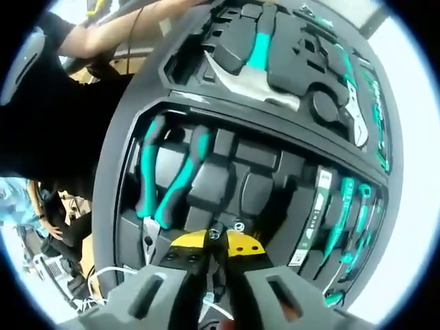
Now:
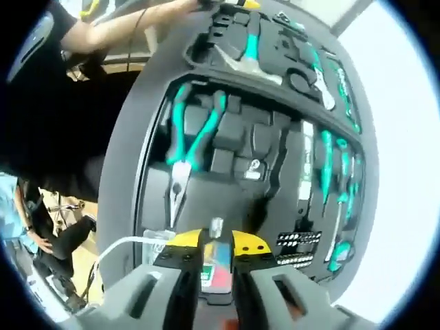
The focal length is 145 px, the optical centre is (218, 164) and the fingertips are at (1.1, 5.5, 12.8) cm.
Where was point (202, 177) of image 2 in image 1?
[172, 236]
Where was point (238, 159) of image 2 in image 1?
[220, 216]
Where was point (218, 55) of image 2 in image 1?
[210, 67]
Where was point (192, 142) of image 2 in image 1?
[163, 196]
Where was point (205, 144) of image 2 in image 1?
[175, 202]
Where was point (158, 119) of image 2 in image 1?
[126, 165]
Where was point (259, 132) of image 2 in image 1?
[253, 184]
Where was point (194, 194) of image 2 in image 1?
[164, 250]
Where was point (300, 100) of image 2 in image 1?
[319, 138]
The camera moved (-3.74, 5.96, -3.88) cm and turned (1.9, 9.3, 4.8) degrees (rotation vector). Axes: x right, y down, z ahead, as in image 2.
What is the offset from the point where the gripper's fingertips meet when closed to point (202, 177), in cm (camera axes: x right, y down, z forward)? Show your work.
Same point in image 1: (172, 236)
Lens distortion: too large to triangulate
Depth ≈ 14.2 cm
Right of the camera = (x − centre x) × depth / focal length = (202 − 218) × 14.2 / 145 = -1.6 cm
Down from the camera = (y − centre y) × depth / focal length = (177 − 164) × 14.2 / 145 = 1.3 cm
From the fingertips = (right, down, depth) − fingertips = (-1.6, 1.3, 14.2) − (1.1, 5.5, 12.8) = (-2.7, -4.2, 1.4) cm
Between the fingers? no
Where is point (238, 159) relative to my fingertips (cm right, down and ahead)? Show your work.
Same point in image 1: (220, 216)
Lens distortion: small
Corrected for the turn = (220, 216) rotated by (-1.9, -9.3, -4.8) degrees = (201, 223)
Parallax in y = 223 − 159 = 64 px
Pixels from centre = 223 − 164 = 59 px
Depth = (focal length × move down − pixels from centre × move ahead) / parallax = (145 × 5.96 − 59 × (-3.88)) / 64 = (864.2 − (-228.92)) / 64 = 1093.12 / 64 = 17.1 cm
Right of the camera = (x − centre x) × depth / focal length = (238 − 218) × 17.1 / 145 = 2.4 cm
Down from the camera = (y − centre y) × depth / focal length = (159 − 164) × 17.1 / 145 = -0.6 cm
From the fingertips = (right, down, depth) − fingertips = (2.4, -0.6, 17.1) − (1.1, 5.5, 12.8) = (1.3, -6.1, 4.3) cm
Between the fingers? no
